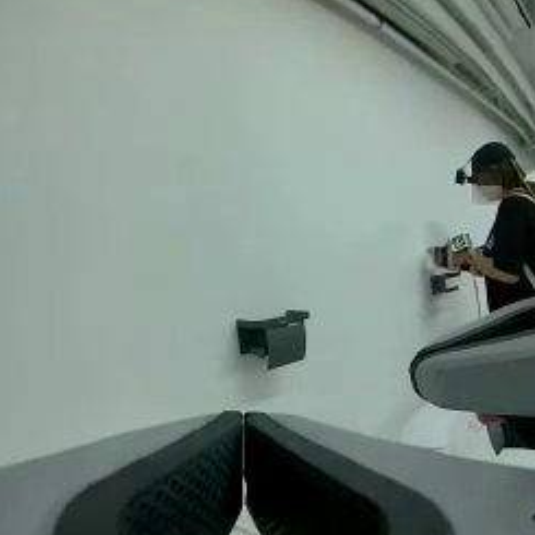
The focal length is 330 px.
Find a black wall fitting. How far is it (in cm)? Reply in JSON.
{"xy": [276, 337], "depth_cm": 79.8}
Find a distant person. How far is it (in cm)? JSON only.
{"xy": [516, 245], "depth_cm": 105.8}
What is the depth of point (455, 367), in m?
0.11
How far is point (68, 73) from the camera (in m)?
0.72
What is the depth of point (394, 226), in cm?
133.2
